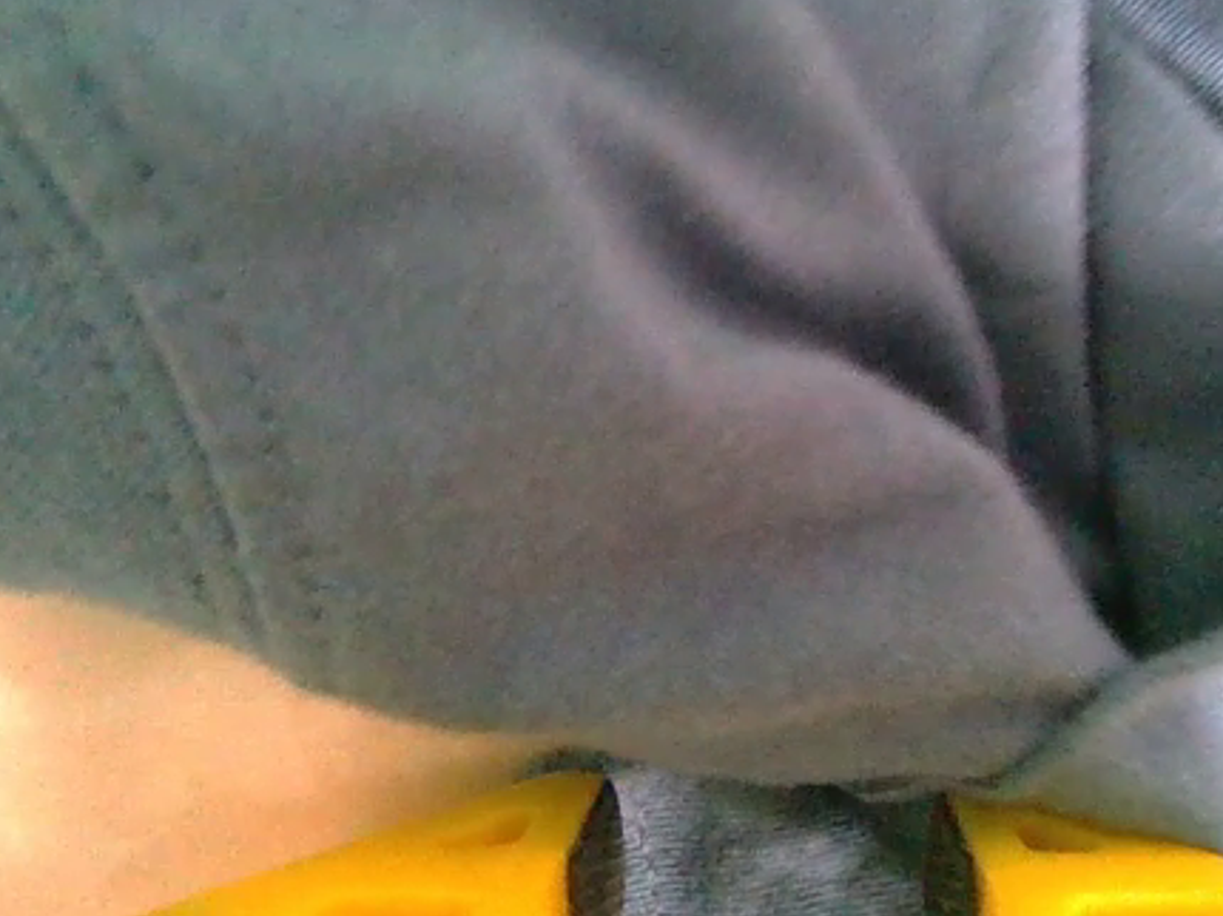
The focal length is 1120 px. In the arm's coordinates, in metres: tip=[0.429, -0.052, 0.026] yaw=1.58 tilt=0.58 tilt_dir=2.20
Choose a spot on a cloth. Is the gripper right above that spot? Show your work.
Cloth: pixel (692, 257)
Going straight down, the gripper lands at: (759, 817)
Error right in the picture ≈ -0.011 m
Error up in the picture ≈ 0.047 m
Picture right, in the arm's axes = (cos(yaw), sin(yaw)) = (cos(1.58), sin(1.58)) = (-0.009, 1.000)
Picture up, in the arm's axes = (-sin(yaw), cos(yaw)) = (-1.000, -0.009)
Move = error right × picture right + error up × picture up = -0.011 × (-0.009, 1.000) + 0.047 × (-1.000, -0.009) = (-0.047, -0.011) m
New position = tip + move = (0.429, -0.052) + (-0.047, -0.011) = (0.382, -0.063) m
Length of the move = √((-0.047)² + (-0.011)²) = 0.048 m
Lined up (within 0.02 m)? 0.048 ≥ 0.02, so no
